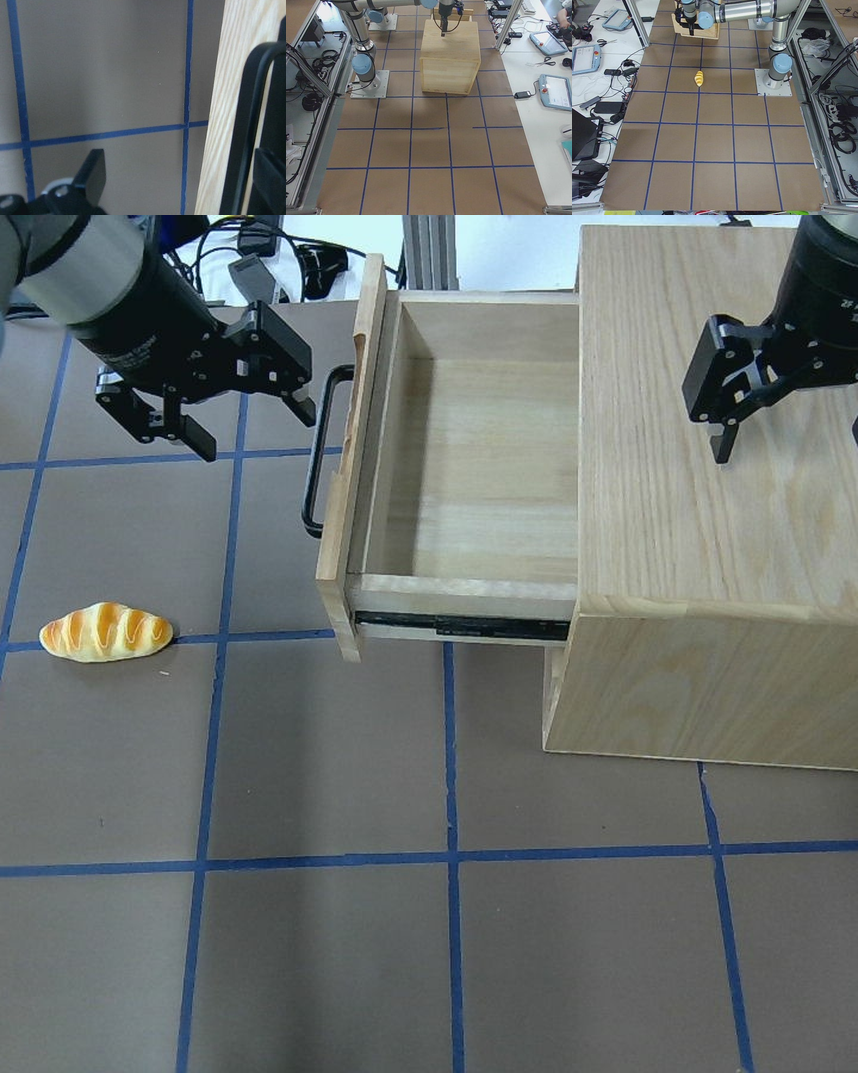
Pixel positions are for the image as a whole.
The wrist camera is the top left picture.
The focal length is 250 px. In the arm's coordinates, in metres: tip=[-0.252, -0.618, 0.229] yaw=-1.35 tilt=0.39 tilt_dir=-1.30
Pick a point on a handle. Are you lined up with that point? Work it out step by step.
Handle: pixel (247, 126)
Where the gripper would land: (114, 94)
Error right in the picture ≈ 0.028 m
Error up in the picture ≈ 0.023 m, after correcting for the viewing angle (in raw pixels, the point is below the landing spot)
Picture right, in the arm's axes = (cos(yaw), sin(yaw)) = (cos(-1.35), sin(-1.35)) = (0.219, -0.976)
Picture up, in the arm's axes = (-sin(yaw), cos(yaw)) = (0.976, 0.219)
Move = error right × picture right + error up × picture up = 0.028 × (0.219, -0.976) + 0.023 × (0.976, 0.219) = (0.029, -0.022) m
Target = tip + move = (-0.252, -0.618) + (0.029, -0.022) = (-0.223, -0.640) m
Length of the move = √(0.029² + (-0.022)²) = 0.036 m
Lined up (within 0.02 m)? 0.036 ≥ 0.02, so no
